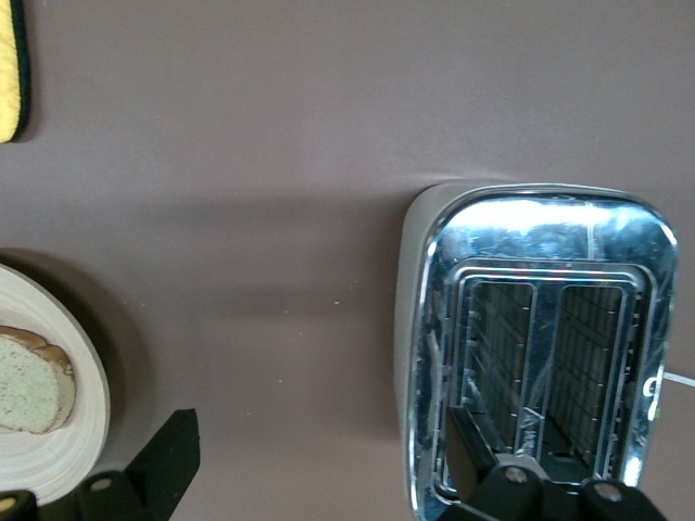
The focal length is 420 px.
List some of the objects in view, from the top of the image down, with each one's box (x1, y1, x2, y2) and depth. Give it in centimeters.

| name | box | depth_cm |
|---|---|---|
| silver toaster | [394, 183, 677, 521] | 24.6 |
| white plate | [0, 265, 110, 505] | 46.5 |
| bread slice | [0, 327, 76, 434] | 43.6 |

